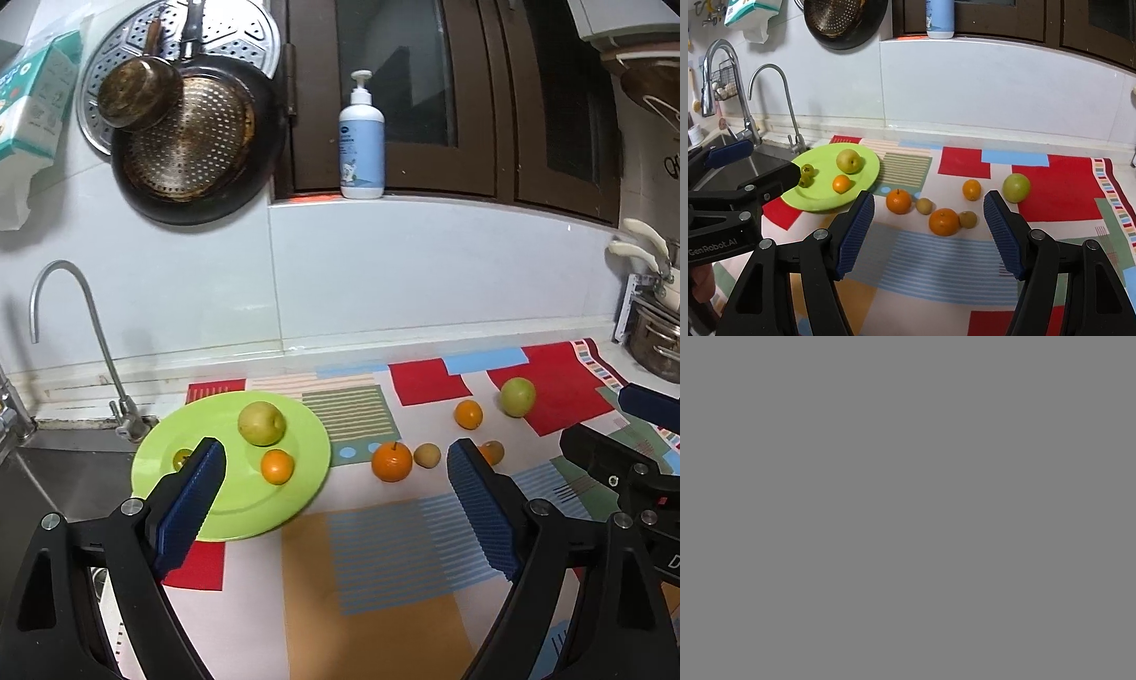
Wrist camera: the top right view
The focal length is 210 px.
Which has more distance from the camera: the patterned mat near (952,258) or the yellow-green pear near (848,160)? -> yellow-green pear
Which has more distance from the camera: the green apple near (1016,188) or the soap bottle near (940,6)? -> soap bottle
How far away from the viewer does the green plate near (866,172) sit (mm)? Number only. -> 380
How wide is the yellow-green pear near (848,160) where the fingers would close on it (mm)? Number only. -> 54
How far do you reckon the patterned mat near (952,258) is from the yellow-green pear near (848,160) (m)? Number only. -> 0.254
